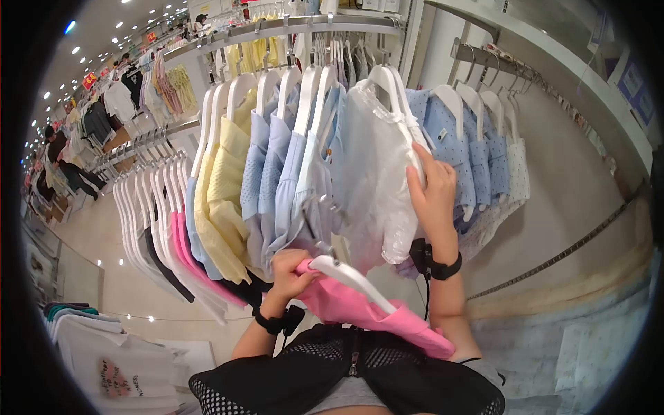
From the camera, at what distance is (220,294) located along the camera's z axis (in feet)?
1.65

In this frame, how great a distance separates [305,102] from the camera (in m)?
0.31

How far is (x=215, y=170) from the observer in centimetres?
28.1

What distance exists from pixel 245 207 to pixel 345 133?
0.41 meters

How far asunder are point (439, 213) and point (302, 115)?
0.26m

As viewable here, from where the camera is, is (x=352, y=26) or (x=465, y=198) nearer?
(x=352, y=26)

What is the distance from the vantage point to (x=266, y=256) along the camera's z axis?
0.39m

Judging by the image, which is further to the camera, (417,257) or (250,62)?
(250,62)

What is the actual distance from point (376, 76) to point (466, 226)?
437mm

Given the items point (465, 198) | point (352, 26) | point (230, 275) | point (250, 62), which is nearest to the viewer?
point (352, 26)

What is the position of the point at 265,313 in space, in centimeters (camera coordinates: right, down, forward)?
(-14.1, 20.4, 32.4)

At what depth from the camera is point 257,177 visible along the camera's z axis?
12.06 inches

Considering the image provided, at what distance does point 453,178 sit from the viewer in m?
0.30

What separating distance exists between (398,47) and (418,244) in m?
1.09

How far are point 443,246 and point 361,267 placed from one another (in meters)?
0.39

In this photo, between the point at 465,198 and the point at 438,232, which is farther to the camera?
the point at 465,198

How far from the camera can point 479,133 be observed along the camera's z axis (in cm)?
34.5

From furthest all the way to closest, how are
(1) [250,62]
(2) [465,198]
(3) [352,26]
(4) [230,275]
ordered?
(1) [250,62] → (4) [230,275] → (2) [465,198] → (3) [352,26]

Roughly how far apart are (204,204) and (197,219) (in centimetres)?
2.8

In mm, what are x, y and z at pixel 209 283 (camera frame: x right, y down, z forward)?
(-355, 221, 449)

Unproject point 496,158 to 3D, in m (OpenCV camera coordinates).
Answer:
(0.339, -0.093, 0.375)

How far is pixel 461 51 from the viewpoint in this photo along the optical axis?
24.0 cm

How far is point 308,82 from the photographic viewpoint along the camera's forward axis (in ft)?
1.00
